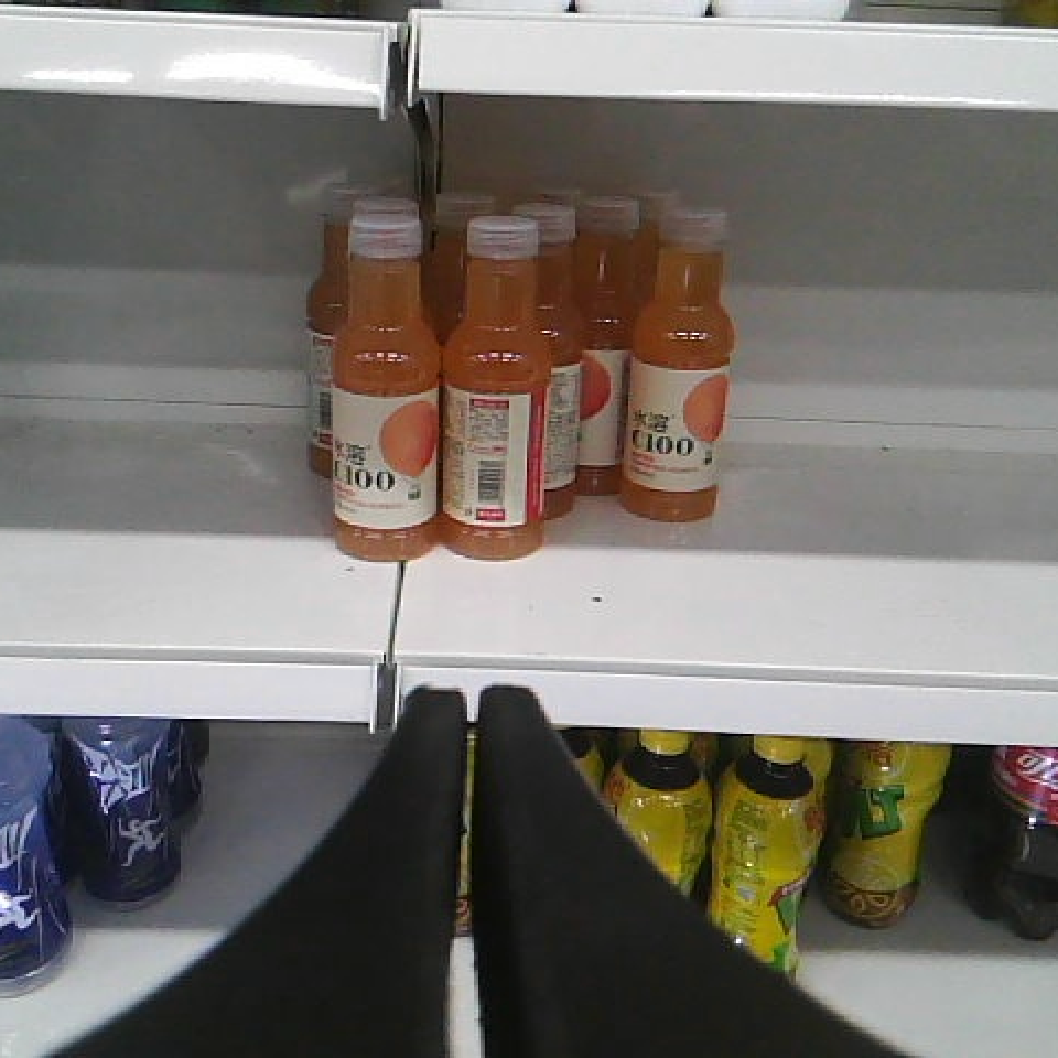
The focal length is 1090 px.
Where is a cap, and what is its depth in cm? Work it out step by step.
Location: (497, 236)
Edge pixels: (468, 238), (536, 238)
Apparent size = 536 - 468 = 68 px
Actual size ≈ 3.7 cm
Distance = focal length · actual size / apparent size = 1090 · 3.7 / 68 = 59.3 cm
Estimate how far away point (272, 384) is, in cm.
84.5
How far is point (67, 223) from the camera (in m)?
0.80
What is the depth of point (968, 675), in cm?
55.0
